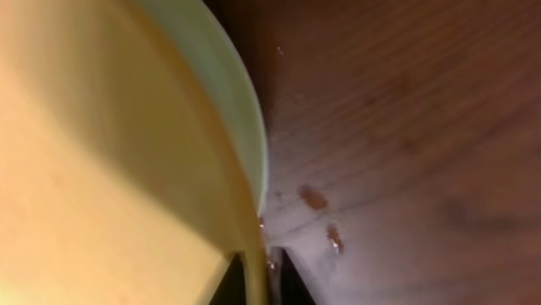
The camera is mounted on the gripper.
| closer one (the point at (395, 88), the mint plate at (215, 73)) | the mint plate at (215, 73) |
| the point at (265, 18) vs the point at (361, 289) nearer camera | the point at (265, 18) |
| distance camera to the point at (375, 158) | 18.5 cm |
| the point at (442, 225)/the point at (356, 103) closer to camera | the point at (356, 103) |
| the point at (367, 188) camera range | 19.0 cm |
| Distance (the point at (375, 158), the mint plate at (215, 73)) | 8.6 cm |
